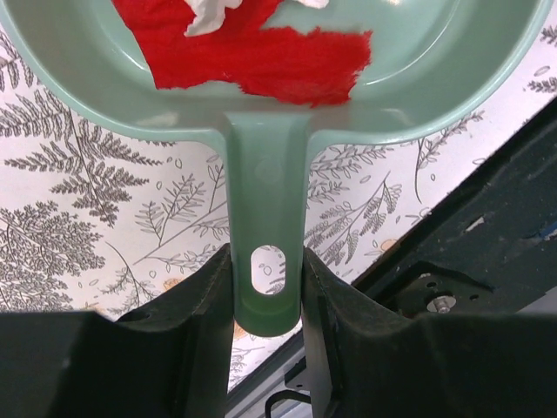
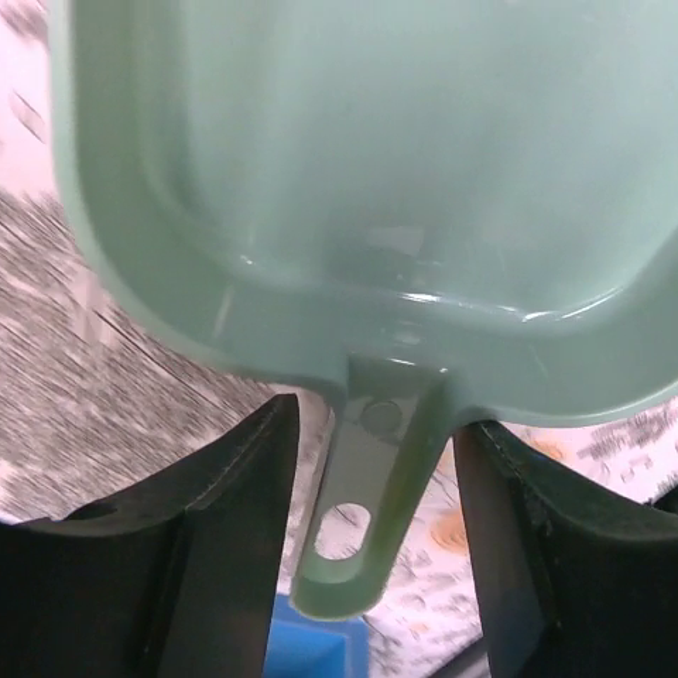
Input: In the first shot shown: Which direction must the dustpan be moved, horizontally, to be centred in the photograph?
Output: left
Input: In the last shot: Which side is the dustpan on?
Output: right
